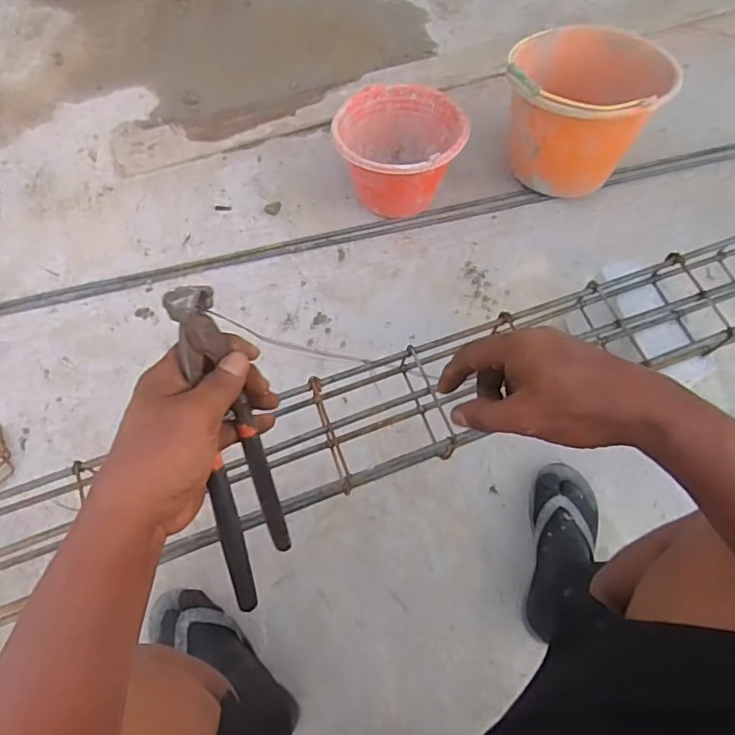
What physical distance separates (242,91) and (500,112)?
2.072ft

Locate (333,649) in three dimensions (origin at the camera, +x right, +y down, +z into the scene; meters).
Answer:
(-0.051, 0.423, 0.798)

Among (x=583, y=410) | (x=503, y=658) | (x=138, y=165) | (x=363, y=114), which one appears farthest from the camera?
(x=138, y=165)

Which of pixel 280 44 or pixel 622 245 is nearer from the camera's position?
pixel 622 245

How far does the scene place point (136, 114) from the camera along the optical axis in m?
1.269

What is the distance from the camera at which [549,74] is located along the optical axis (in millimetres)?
1165

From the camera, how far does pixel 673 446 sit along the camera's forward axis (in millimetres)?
290

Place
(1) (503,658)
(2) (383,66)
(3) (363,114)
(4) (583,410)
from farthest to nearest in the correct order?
(2) (383,66) → (3) (363,114) → (1) (503,658) → (4) (583,410)

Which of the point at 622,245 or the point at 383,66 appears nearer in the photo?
the point at 622,245

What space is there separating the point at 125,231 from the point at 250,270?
284 millimetres

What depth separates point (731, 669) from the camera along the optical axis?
15.32 inches

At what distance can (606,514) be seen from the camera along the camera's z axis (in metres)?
0.879

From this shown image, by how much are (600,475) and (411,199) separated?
24.94 inches

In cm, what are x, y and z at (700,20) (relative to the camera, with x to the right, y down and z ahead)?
(92.4, -96.3, 147.8)

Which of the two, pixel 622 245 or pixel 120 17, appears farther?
pixel 120 17

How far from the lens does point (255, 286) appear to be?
3.426ft

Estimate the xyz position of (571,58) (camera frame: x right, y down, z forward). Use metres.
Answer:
(0.431, -0.655, 1.128)

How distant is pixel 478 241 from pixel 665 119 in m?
0.640

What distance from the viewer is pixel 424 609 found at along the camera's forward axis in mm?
815

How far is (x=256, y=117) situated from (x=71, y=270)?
55.2 centimetres

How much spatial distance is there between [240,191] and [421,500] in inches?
29.87

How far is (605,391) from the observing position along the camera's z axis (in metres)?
0.306

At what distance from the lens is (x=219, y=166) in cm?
119.2
